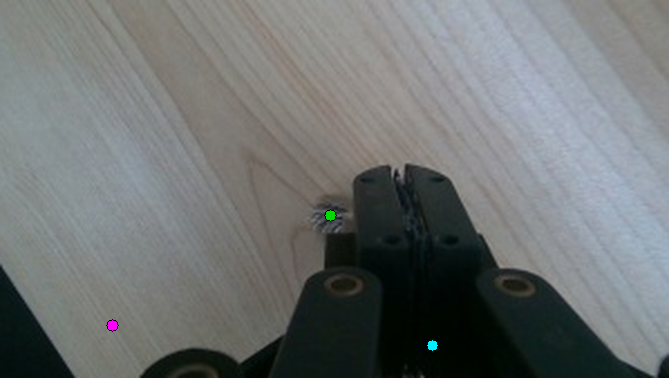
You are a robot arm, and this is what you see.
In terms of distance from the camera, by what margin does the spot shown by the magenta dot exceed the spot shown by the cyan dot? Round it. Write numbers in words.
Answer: ten centimetres
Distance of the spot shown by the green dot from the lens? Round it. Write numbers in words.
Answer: sixteen centimetres
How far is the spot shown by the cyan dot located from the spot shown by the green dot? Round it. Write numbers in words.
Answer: eight centimetres
